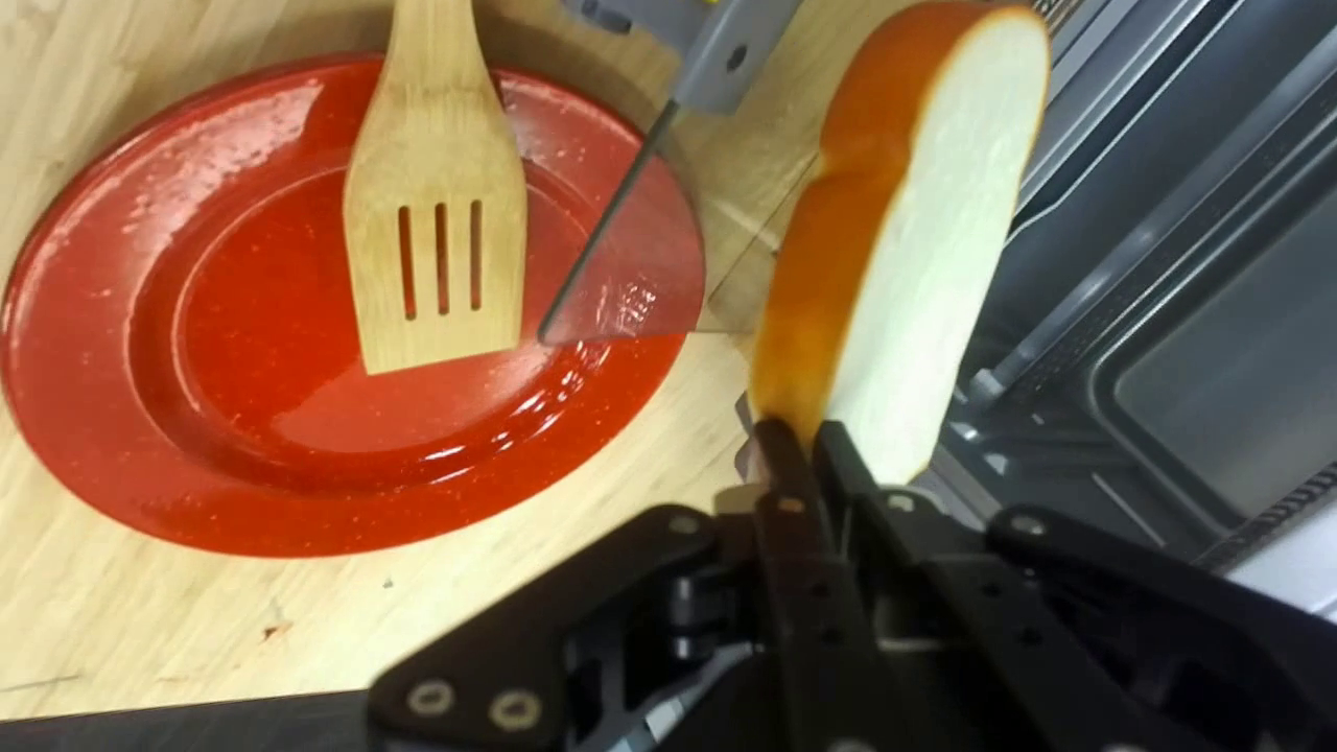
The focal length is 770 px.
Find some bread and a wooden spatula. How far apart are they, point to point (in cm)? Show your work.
Bread: pixel (919, 240), depth ≈ 17.1 cm
Wooden spatula: pixel (440, 250), depth ≈ 25.8 cm
Gap in the image plane ≈ 13.4 cm
Depth gap = 25.8 - 17.1 = 8.7 cm
Distance = √(gap in the image plane² + depth gap²) = √(13.4² + 8.7²) = 16.0 cm
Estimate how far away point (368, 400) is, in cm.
33.9
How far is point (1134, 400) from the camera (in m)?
0.497
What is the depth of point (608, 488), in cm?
49.6
